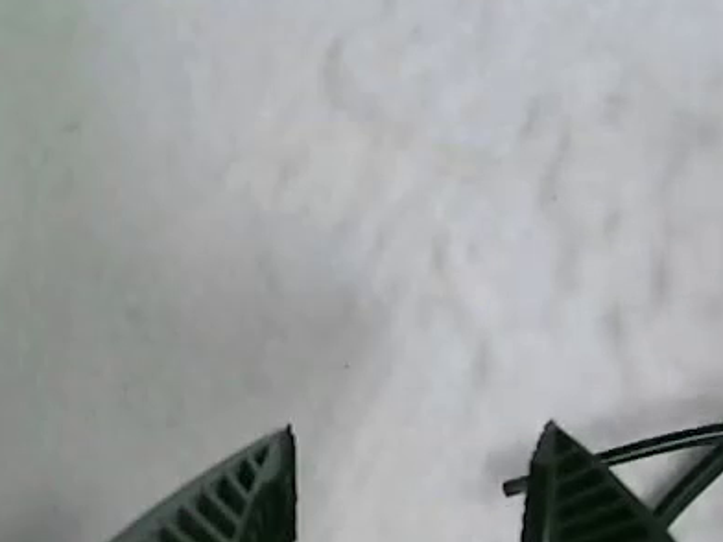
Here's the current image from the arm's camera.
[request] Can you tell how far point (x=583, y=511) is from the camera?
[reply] about 104 millimeters
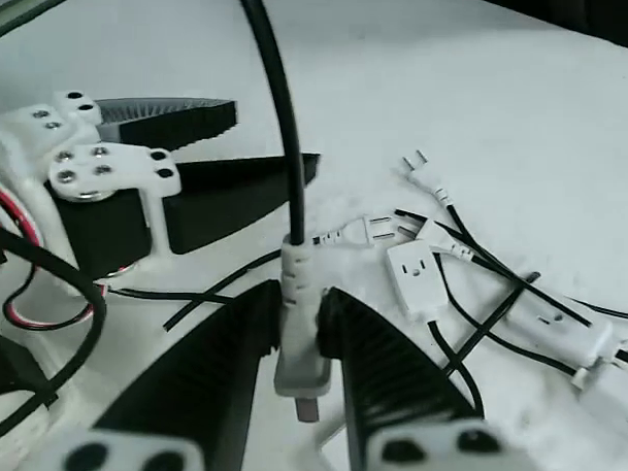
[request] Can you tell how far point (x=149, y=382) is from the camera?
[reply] about 93 millimeters
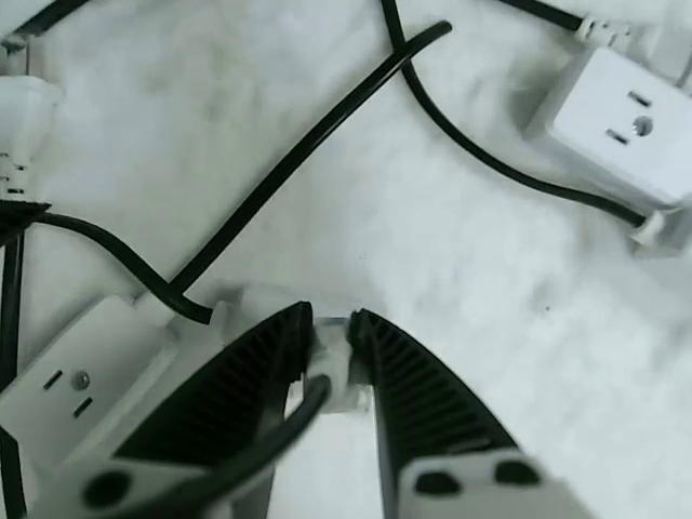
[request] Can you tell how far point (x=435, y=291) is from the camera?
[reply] about 158 millimeters
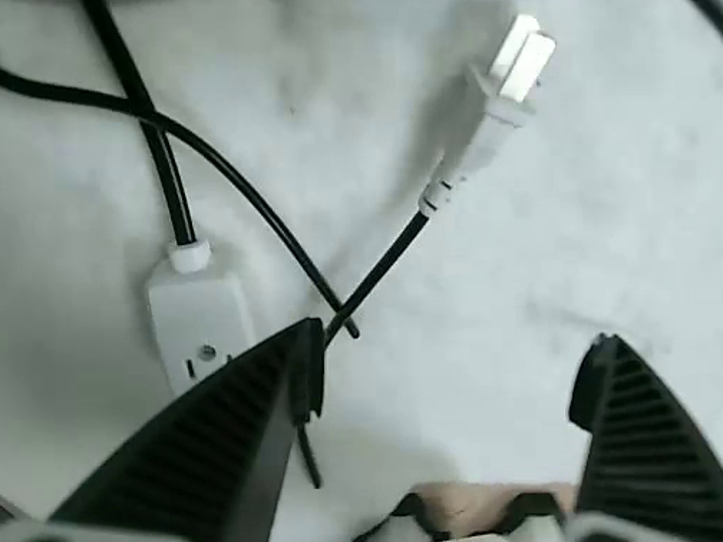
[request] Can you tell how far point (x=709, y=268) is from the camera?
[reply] about 196 millimeters
